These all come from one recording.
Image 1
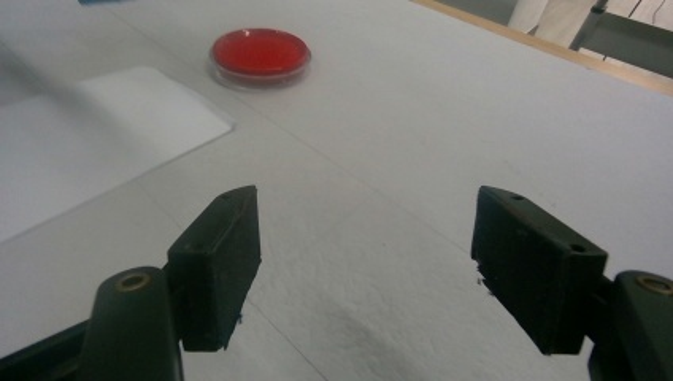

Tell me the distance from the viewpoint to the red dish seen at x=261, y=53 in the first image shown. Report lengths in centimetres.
about 27.2 cm
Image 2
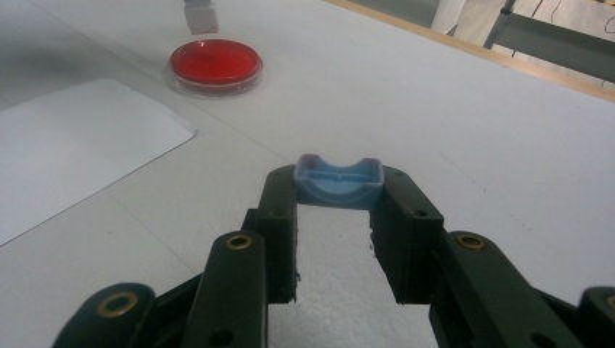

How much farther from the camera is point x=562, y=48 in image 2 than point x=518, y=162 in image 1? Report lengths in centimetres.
119.0 cm
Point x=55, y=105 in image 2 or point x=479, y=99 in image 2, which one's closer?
point x=55, y=105 in image 2
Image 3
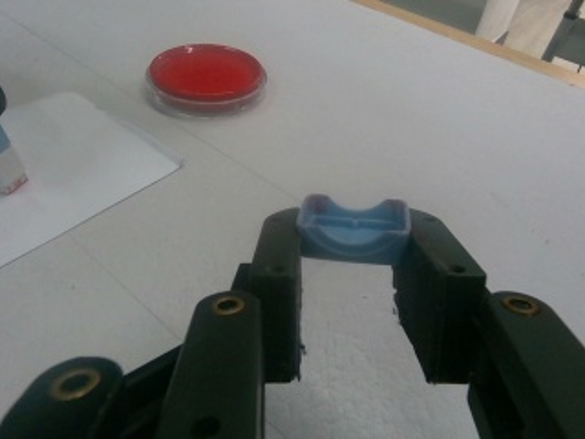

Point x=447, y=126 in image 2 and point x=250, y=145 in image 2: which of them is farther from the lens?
point x=447, y=126 in image 2
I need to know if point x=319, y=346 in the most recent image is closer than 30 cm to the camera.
yes
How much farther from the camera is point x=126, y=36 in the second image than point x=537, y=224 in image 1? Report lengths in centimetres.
24.0 cm
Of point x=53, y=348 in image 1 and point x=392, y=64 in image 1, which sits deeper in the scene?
point x=392, y=64 in image 1
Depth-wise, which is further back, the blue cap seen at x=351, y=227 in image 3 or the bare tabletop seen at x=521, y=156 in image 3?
the bare tabletop
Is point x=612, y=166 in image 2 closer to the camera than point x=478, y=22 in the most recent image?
yes
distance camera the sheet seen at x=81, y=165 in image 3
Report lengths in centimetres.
about 21.6 cm
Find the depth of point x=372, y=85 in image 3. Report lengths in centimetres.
about 31.0 cm
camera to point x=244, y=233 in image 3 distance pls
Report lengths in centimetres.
about 19.3 cm
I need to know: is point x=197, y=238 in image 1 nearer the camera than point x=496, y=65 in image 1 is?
yes
